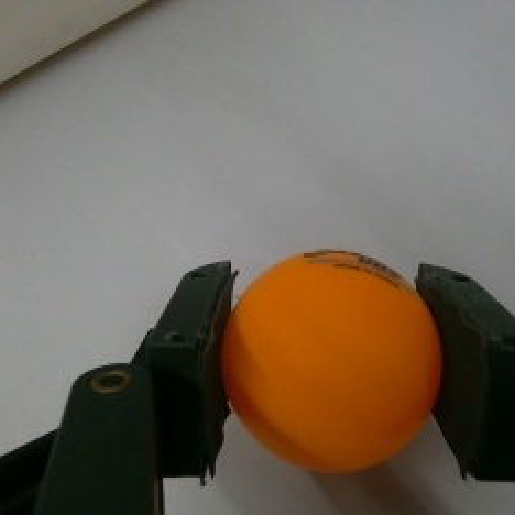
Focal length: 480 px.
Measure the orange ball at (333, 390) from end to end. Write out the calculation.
Physical span ~ 3.3 cm
Endpoints: (333, 251), (333, 472)
Apparent span = 472 - 251 = 221 px
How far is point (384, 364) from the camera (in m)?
0.067
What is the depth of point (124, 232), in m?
0.149
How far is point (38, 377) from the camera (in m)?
0.129
